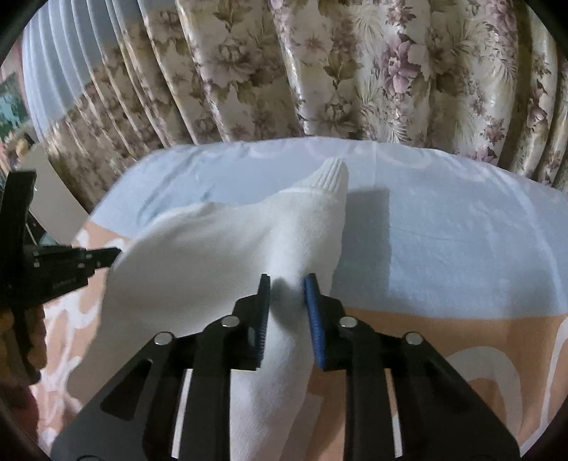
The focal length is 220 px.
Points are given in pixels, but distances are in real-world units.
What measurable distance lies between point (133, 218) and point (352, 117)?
1.753 ft

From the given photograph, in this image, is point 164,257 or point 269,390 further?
point 164,257

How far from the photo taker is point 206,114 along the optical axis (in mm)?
577

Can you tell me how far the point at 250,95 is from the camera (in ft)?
1.609

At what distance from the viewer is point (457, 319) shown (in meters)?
0.122

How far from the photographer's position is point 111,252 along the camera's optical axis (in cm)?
17.7

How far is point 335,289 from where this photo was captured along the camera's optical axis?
16.8 centimetres

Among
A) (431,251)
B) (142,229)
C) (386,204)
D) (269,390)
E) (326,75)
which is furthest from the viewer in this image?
(326,75)

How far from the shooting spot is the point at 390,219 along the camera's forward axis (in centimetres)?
19.9

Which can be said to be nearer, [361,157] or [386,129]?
[361,157]

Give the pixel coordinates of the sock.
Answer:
(227, 241)

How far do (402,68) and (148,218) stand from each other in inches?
19.13

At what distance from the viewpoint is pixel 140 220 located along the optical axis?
0.934 feet

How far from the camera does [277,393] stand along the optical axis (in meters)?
0.084

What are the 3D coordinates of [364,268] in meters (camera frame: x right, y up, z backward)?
(0.067, -0.035, -0.174)

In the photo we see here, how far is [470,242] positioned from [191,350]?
0.240 meters

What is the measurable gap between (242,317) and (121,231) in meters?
0.320

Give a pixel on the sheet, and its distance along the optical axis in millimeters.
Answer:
[461,231], 169 millimeters

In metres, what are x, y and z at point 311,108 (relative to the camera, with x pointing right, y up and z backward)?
(0.063, 0.278, -0.456)
